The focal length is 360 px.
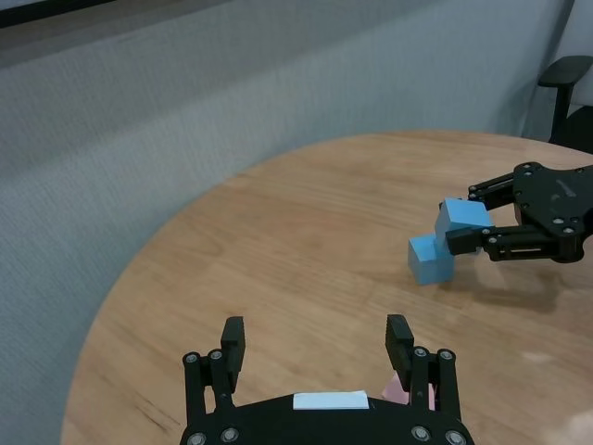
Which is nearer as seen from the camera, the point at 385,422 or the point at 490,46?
the point at 385,422

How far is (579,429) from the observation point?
21.7cm

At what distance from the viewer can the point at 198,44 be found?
42.6 cm

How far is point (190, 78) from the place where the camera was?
435 mm

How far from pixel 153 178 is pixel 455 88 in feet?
2.43

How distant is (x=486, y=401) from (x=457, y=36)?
2.583 feet

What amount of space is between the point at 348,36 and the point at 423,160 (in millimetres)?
253

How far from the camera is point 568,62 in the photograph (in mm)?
1034

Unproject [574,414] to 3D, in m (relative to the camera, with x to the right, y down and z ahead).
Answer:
(0.174, 0.116, 0.223)

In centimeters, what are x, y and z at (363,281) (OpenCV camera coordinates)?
(6.6, 5.1, 33.5)

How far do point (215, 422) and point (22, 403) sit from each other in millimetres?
496

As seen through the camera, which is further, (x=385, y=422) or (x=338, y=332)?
(x=338, y=332)

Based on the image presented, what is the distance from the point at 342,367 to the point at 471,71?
86.8 cm

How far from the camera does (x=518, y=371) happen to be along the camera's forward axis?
0.25 meters

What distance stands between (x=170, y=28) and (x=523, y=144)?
0.45 m

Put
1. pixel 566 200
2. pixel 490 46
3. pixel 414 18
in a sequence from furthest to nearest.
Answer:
pixel 490 46 → pixel 414 18 → pixel 566 200

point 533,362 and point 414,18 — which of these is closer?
point 533,362

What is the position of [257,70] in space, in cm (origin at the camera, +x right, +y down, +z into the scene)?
(-4.8, -21.1, 49.2)

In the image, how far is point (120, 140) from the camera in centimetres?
41.0

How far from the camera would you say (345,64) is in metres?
0.59

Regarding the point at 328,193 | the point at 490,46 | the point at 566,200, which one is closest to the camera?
the point at 566,200

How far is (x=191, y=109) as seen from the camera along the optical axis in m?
0.45

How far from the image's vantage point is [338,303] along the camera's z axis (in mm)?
320
